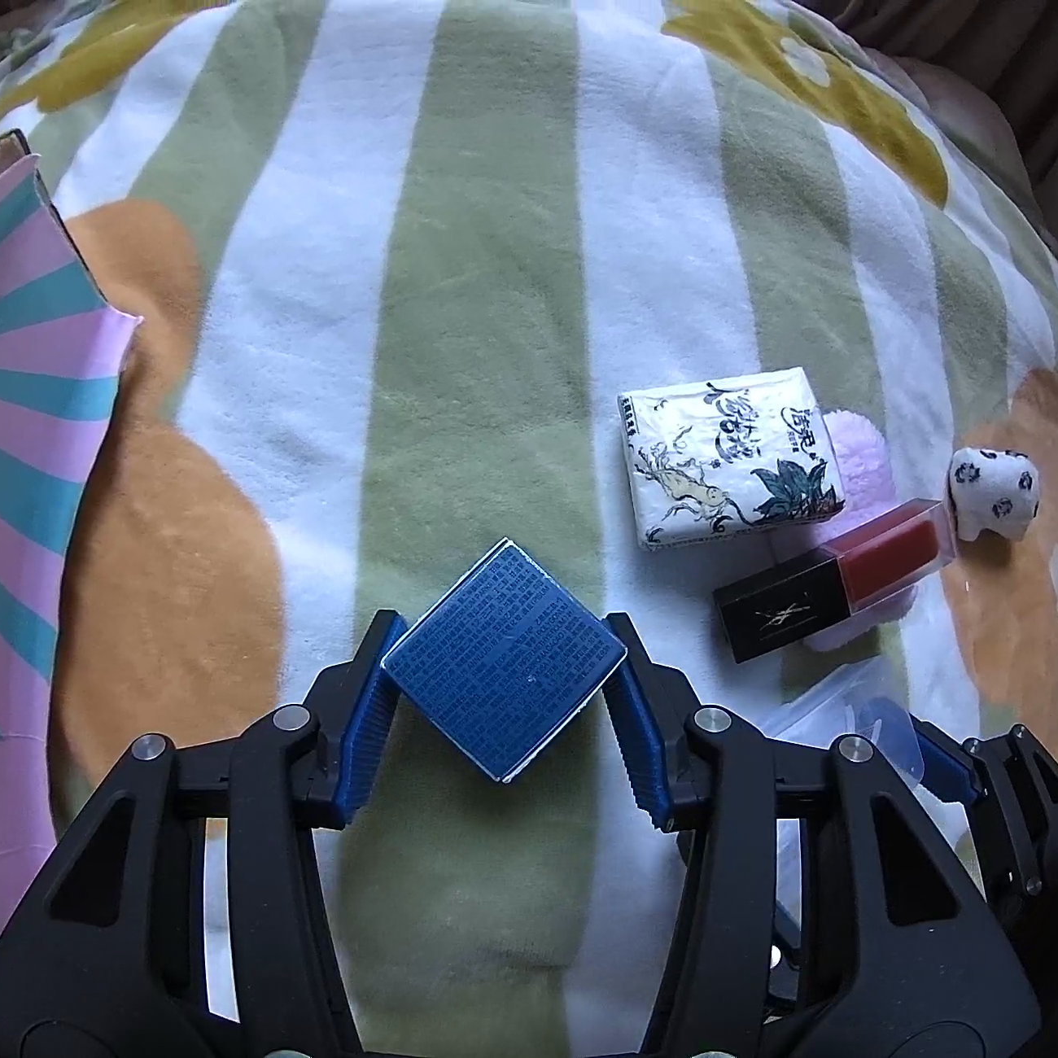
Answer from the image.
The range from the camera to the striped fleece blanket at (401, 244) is 14.2 cm.
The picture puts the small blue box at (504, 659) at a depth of 9.5 cm.
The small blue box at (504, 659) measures 3.7 cm across.
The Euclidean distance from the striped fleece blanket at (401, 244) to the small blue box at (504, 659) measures 13.0 cm.
